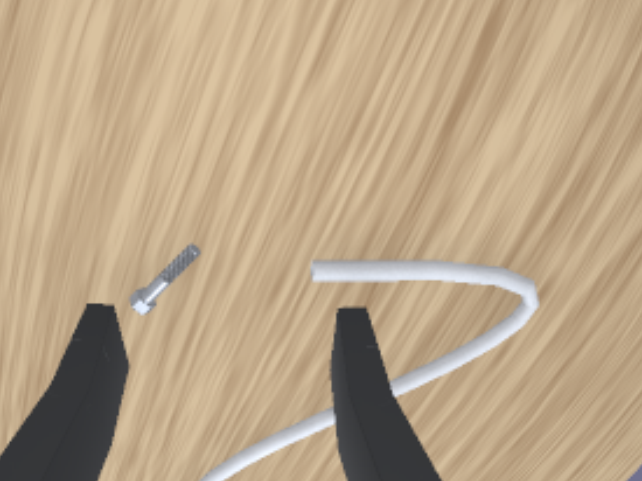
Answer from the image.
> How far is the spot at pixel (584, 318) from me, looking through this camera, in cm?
17.0 cm.
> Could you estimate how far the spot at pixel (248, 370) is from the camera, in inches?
6.3 in.
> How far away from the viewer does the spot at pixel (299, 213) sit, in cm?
13.9 cm.
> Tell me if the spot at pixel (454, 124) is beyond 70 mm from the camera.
Yes.
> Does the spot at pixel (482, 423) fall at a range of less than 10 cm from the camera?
No.
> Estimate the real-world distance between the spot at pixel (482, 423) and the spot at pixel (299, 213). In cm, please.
11.0 cm.
